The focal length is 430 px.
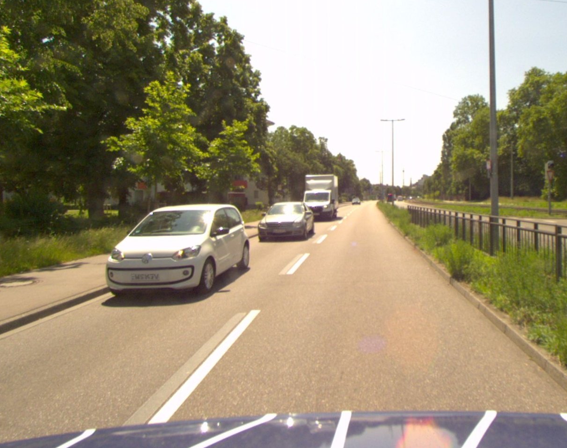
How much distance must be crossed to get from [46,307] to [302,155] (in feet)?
169

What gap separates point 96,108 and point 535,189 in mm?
75239

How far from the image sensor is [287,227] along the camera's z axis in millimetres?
15701

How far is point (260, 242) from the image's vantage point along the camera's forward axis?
16.4 m

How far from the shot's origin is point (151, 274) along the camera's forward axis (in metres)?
7.03

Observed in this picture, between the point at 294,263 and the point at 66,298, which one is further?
the point at 294,263

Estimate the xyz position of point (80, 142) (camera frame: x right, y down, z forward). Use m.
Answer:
(-10.84, -4.55, 25.36)

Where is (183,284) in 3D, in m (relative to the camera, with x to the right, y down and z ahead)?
(-1.47, 0.93, 7.06)

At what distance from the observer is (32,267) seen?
33.6 ft

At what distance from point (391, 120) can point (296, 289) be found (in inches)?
1340

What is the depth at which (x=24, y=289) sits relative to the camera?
8721 millimetres

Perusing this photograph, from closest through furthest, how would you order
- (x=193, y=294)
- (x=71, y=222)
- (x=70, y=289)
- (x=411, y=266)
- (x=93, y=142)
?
(x=193, y=294) < (x=70, y=289) < (x=411, y=266) < (x=71, y=222) < (x=93, y=142)

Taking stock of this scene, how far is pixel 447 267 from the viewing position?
22.9 feet

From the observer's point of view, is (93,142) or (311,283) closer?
(311,283)

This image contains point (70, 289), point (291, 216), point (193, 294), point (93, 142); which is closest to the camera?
point (193, 294)

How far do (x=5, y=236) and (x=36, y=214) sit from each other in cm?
164

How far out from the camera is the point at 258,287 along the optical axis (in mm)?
8355

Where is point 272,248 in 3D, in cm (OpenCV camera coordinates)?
(-21, 80, 1449)

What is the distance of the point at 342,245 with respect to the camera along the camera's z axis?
47.9ft

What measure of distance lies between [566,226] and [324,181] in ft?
53.9

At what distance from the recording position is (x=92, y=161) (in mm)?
21819

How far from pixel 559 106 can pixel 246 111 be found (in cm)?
4858

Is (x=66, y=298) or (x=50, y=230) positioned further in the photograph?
(x=50, y=230)
